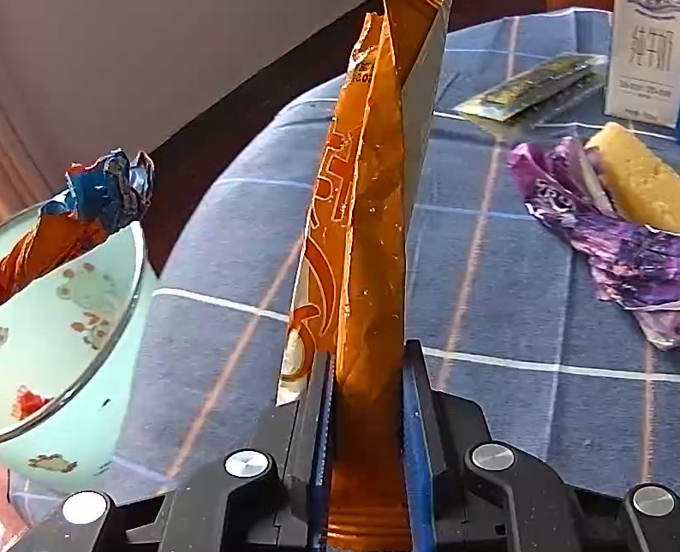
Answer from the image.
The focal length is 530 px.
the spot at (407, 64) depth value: 118 millimetres
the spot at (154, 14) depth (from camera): 1226 millimetres
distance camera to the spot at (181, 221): 1344 millimetres
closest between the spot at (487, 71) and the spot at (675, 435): the spot at (675, 435)
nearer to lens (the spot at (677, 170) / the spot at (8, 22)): the spot at (677, 170)
